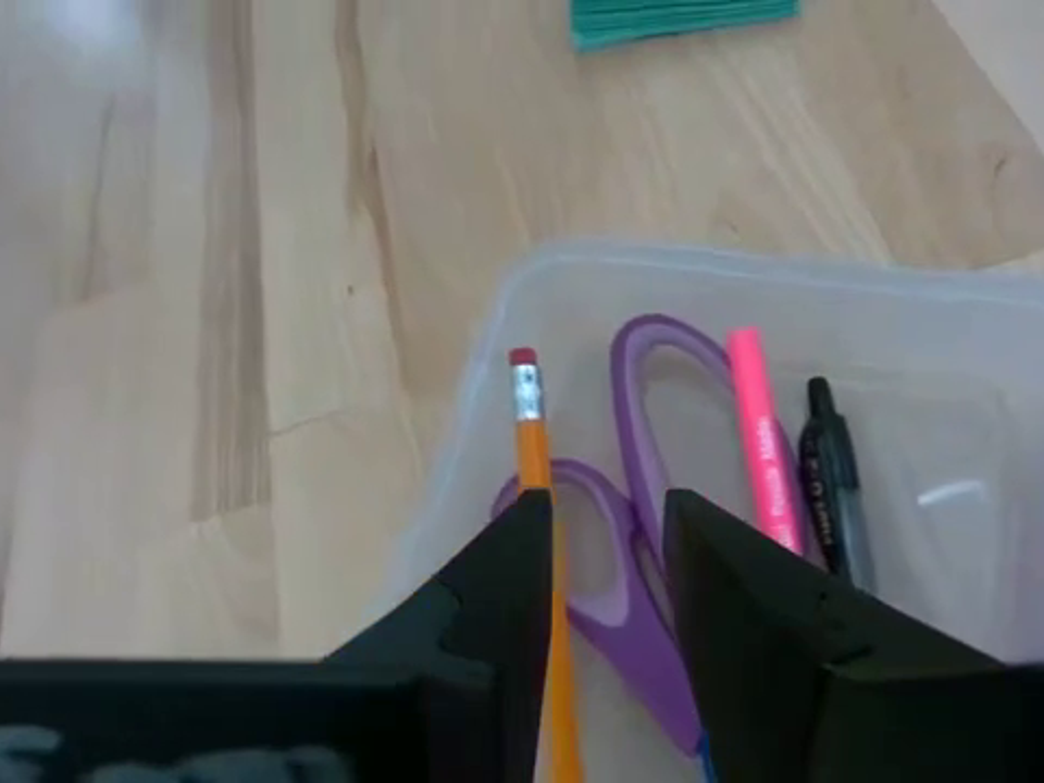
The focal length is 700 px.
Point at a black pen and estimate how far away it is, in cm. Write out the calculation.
Pixel: (827, 470)
Endpoints: (805, 491), (857, 482)
Apparent span = sqrt((857 - 805)^2 + (491 - 482)^2) = 53 px
Real span: about 1.2 cm
Distance = focal length * real span / apparent span = 700 * 1.2 / 53 = 15.8 cm
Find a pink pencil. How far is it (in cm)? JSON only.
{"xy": [762, 444], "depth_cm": 15.7}
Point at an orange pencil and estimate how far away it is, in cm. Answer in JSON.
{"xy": [531, 444], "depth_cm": 16.7}
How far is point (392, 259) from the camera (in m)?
0.233
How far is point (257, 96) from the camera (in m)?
0.283
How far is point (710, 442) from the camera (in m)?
0.181
